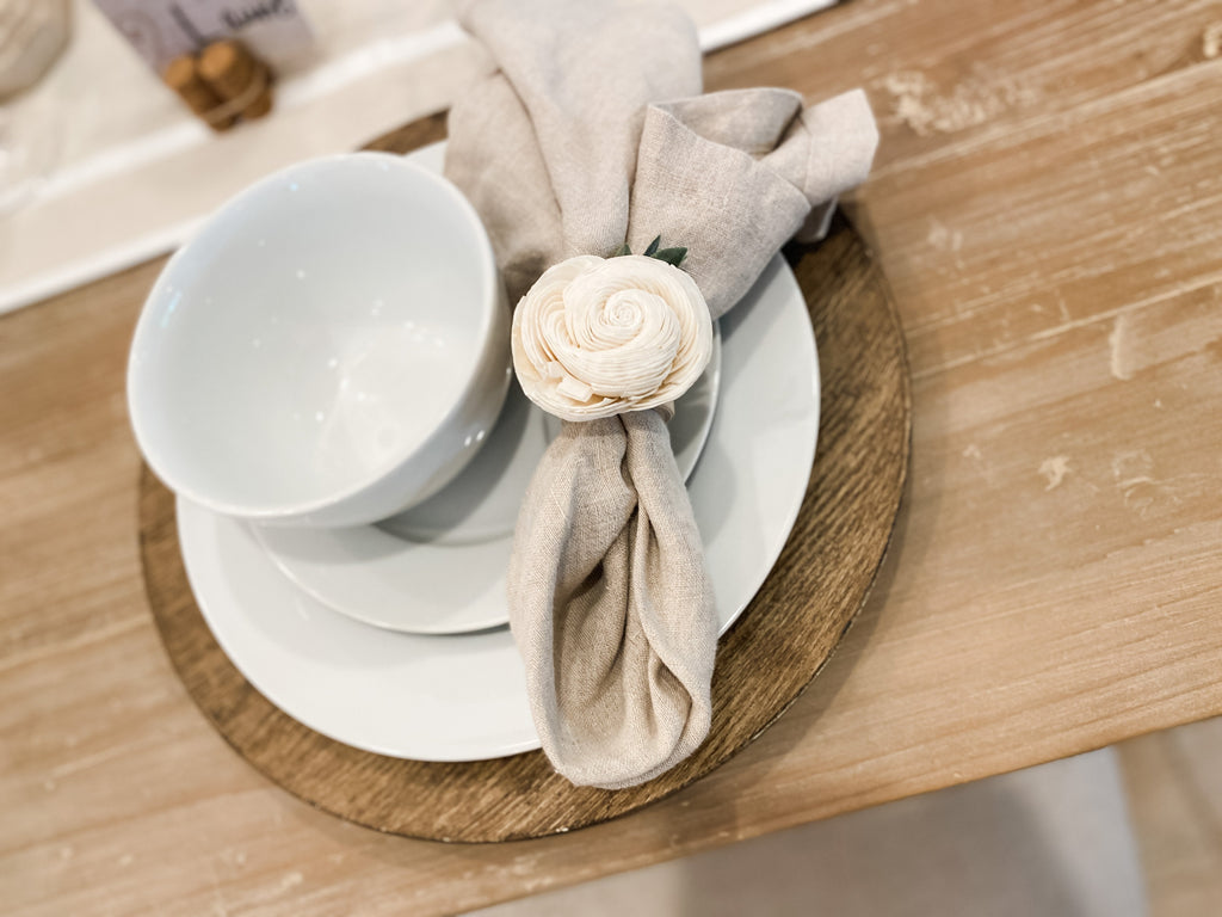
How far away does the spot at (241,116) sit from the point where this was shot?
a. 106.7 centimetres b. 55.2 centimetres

b.

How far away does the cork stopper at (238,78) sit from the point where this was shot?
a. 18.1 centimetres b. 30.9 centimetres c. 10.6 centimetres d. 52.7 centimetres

d.

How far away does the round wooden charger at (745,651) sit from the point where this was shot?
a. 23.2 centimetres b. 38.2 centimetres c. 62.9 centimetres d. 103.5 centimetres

b.

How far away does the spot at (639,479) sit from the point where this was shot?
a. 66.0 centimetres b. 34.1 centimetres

b.

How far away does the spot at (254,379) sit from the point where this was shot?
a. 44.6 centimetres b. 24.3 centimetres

a.

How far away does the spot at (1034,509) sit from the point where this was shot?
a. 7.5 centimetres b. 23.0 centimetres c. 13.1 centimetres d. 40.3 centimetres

d.

